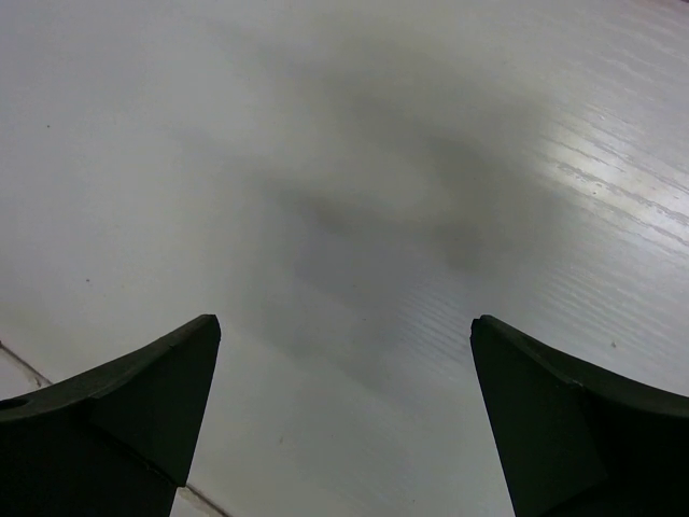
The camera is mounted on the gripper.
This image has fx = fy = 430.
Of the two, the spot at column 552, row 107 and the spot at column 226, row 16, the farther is the spot at column 226, row 16.
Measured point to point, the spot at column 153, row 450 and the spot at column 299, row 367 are 14.1cm apart.
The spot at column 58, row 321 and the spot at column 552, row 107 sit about 33.3cm from each other.
